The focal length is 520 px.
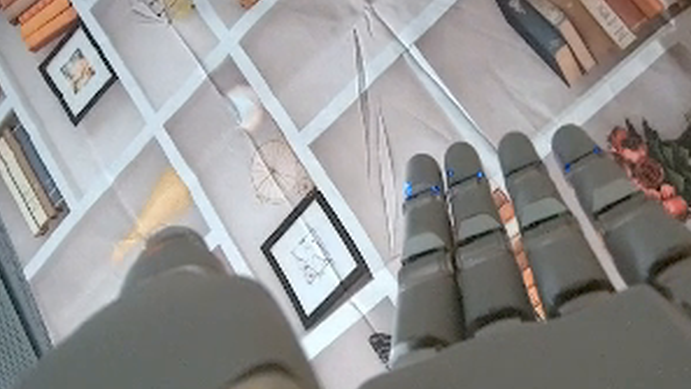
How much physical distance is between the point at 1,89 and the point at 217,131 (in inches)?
15.04

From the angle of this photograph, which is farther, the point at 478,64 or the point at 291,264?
the point at 291,264

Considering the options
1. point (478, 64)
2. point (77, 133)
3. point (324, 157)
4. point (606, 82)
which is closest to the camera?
point (606, 82)

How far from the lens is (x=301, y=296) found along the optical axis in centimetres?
57.0

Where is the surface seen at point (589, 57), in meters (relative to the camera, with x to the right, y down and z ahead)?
(0.223, -0.115, 0.440)

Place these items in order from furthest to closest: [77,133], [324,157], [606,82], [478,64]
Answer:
[77,133] > [324,157] > [478,64] > [606,82]

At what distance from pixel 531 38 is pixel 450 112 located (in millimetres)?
100

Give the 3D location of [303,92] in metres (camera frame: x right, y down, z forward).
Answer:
(-0.041, -0.103, 0.581)

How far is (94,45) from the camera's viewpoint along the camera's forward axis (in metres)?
0.73

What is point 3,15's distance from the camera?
82.0 cm

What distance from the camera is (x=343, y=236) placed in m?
0.55

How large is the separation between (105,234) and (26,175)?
16.3 centimetres

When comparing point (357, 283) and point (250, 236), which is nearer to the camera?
point (357, 283)

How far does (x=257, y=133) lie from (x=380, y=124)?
5.97 inches

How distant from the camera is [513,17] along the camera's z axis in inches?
18.75

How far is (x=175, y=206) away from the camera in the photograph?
658 mm

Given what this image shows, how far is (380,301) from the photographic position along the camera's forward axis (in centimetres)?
52.4

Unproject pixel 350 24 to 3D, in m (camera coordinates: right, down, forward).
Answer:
(0.009, -0.167, 0.558)

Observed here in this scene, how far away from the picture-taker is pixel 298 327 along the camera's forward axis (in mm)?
569

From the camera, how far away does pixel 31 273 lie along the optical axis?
2.536ft

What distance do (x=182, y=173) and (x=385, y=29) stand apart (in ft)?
0.96

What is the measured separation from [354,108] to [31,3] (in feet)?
1.71
